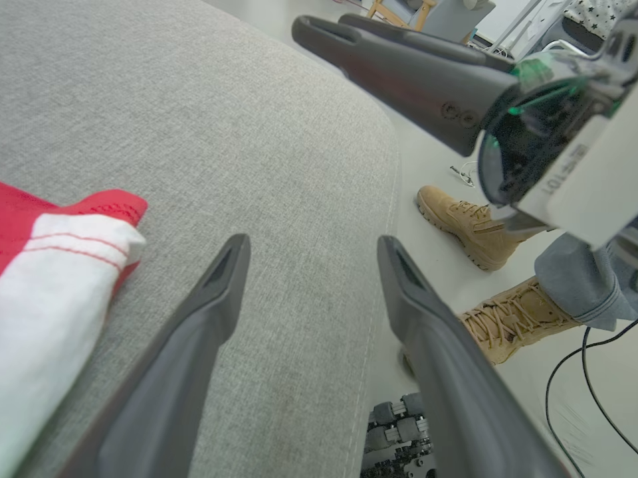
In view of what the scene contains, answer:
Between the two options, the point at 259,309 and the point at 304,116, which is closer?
the point at 259,309

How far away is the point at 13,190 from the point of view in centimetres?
11.2

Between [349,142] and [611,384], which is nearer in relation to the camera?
[349,142]

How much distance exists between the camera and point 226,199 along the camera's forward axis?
0.168 meters

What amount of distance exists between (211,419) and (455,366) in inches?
3.43

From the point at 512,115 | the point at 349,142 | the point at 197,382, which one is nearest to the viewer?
the point at 197,382

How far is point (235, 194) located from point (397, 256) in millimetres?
107

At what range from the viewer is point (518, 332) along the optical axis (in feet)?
1.821

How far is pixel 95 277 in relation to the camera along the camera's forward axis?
0.086m

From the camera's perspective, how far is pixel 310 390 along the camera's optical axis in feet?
0.460

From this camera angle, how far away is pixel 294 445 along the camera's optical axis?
0.406 feet

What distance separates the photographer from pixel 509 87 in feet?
0.310

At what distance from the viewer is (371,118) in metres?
0.337

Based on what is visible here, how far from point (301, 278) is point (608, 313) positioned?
479 mm

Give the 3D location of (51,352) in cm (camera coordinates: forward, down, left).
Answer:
(7.4, 2.8, 6.5)

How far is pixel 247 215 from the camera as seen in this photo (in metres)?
0.169

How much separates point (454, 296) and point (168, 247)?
717 millimetres

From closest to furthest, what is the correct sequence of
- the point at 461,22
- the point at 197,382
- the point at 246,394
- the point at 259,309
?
1. the point at 197,382
2. the point at 246,394
3. the point at 259,309
4. the point at 461,22

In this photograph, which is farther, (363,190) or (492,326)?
(492,326)

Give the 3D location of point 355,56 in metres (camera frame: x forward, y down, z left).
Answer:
(0.109, -0.063, -0.012)

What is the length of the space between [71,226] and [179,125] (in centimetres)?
11.5

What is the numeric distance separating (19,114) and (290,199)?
0.139 m

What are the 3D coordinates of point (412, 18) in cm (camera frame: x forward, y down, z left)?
(178.8, -124.1, -52.6)
